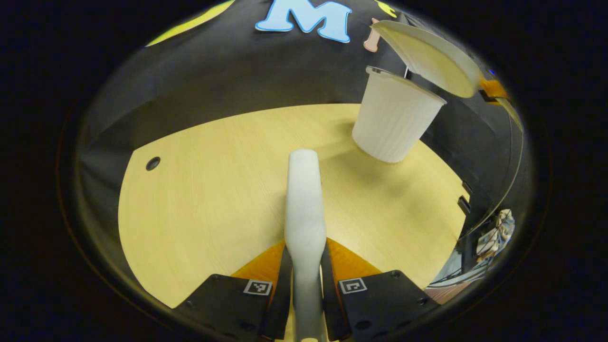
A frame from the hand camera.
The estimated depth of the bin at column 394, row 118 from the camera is 249 mm.
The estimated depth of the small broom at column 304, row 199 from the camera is 131 mm.
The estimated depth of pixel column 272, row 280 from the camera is 74 mm.
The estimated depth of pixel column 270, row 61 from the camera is 308 mm.
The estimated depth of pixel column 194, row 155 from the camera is 283 mm.
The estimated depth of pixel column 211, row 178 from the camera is 252 mm.
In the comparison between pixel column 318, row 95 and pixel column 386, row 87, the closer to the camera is pixel column 386, row 87.
